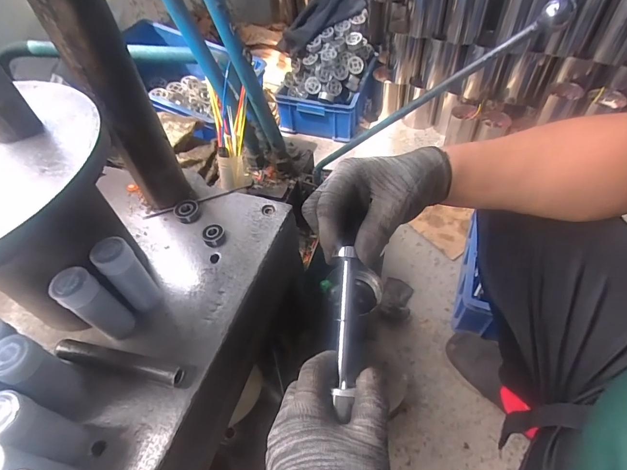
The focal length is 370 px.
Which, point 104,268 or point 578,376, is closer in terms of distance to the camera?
point 104,268

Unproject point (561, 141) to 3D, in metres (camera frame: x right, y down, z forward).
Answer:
(0.250, -0.094, 0.369)

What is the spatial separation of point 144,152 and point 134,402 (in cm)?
29.9

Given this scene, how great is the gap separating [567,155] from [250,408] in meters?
0.636

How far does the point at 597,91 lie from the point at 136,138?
1.110 m

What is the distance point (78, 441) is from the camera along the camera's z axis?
344mm

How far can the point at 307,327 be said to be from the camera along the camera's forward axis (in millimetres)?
714

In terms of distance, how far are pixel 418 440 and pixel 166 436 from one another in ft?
1.782

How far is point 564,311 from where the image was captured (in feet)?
1.428

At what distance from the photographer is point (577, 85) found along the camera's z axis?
970 millimetres

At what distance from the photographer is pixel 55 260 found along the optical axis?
343 millimetres

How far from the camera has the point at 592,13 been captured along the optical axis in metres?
0.879

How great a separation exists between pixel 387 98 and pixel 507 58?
39.1 centimetres

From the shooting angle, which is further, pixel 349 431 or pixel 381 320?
pixel 381 320

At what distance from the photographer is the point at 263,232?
1.638ft

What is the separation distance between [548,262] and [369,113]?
1.070 m

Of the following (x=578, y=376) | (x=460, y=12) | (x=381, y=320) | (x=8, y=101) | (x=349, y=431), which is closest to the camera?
(x=349, y=431)

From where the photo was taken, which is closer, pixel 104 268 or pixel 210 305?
pixel 104 268

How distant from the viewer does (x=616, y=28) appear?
2.791ft

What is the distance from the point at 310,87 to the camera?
1.225m

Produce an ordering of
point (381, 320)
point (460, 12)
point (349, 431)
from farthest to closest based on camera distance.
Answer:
point (460, 12) > point (381, 320) > point (349, 431)

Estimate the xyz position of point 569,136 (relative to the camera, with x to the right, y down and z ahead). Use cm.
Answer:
(25.9, -10.0, 36.9)

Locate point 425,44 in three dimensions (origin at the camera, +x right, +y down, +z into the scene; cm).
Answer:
(35.0, -59.6, 114.9)
